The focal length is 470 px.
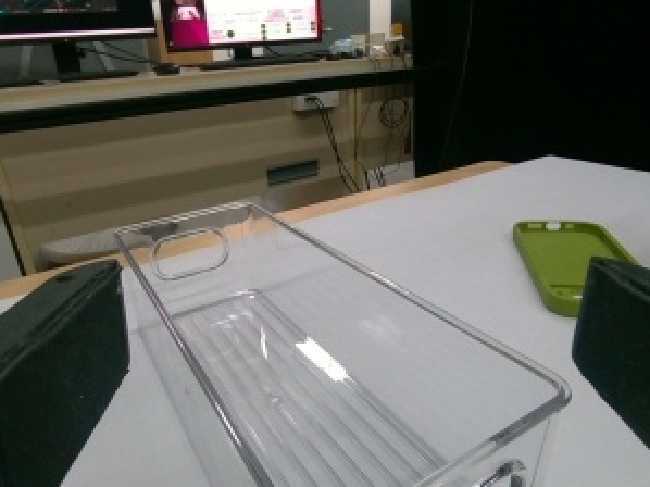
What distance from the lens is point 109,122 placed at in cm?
130.1

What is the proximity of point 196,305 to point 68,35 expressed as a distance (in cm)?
154.5

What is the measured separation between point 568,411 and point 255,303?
211 millimetres

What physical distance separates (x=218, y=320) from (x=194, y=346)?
3.3 cm

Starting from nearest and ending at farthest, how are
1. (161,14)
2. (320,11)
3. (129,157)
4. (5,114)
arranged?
(5,114) < (129,157) < (161,14) < (320,11)

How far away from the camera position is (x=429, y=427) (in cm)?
21.9

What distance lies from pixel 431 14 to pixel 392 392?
1442mm

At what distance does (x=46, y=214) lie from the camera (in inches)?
50.85

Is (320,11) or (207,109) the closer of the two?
(207,109)

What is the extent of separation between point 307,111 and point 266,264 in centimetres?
136.4

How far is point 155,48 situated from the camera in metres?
1.864

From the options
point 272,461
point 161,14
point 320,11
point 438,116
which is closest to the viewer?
point 272,461

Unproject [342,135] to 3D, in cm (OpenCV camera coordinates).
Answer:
(6.0, -39.1, 172.3)

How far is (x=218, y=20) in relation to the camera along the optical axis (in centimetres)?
171.6

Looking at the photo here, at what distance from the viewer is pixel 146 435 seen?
235 mm

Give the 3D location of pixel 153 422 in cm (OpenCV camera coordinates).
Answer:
(-9.1, 9.5, 24.3)

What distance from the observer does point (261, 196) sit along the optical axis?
168.4cm

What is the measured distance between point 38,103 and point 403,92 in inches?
48.29

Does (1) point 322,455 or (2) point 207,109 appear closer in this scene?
(1) point 322,455

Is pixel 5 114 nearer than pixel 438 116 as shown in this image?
Yes

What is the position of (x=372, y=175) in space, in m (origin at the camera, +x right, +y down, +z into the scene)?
(0.183, -0.267, 1.854)

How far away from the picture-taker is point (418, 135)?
1598 millimetres

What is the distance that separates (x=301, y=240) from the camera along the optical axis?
0.919ft
